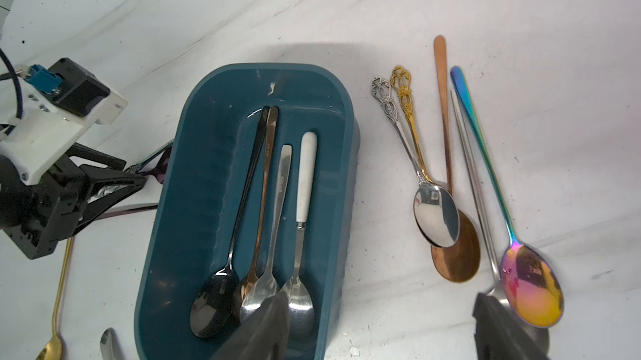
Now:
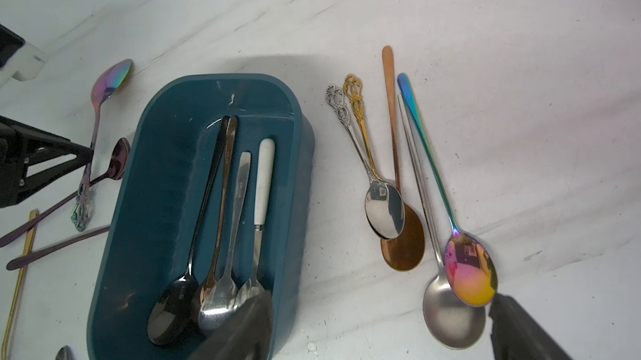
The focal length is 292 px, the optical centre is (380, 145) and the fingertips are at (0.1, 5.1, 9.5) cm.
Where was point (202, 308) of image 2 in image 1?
[243, 303]
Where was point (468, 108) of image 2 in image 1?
[530, 107]
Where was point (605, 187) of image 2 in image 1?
out of view
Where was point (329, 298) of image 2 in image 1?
[373, 302]
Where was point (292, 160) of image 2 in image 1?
[339, 158]
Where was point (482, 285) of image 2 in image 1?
[546, 305]
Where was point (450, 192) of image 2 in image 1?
[508, 199]
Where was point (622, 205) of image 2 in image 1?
out of view
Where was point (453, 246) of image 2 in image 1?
[513, 260]
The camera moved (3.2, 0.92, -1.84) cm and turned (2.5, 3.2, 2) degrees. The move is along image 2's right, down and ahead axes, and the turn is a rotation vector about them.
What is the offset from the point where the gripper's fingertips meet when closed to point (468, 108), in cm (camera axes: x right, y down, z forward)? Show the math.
Match in image 1: (530, 107)
Lens distortion: small
Corrected for the turn = (530, 107) rotated by (-2.5, -3.2, -2) degrees = (508, 116)
Parallax in x = 508 - 468 = 40 px
Pixels from centre = 508 - 380 = 128 px
Depth = (focal length * move right - pixels from centre * move ahead) / parallax = (292 * 3.2 - 128 * (-1.84)) / 40 = (934.4 - (-235.52)) / 40 = 1169.92 / 40 = 29.2 cm
Right of the camera: about 8.8 cm
Down from the camera: about -3.5 cm
Offset = (right, down, depth) - fingertips = (8.8, -3.5, 29.2) - (0.1, 5.1, 9.5) = (8.7, -8.6, 19.7) cm
Between the fingers? no
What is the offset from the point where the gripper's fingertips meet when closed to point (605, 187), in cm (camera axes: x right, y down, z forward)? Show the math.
Match in image 1: out of view, so can't triangulate
Depth by eye: about 24.9 cm
Right of the camera: about 19.3 cm
Down from the camera: about 3.3 cm
Offset = (right, down, depth) - fingertips = (19.3, 3.3, 24.9) - (0.1, 5.1, 9.5) = (19.2, -1.8, 15.4) cm
Between the fingers? no
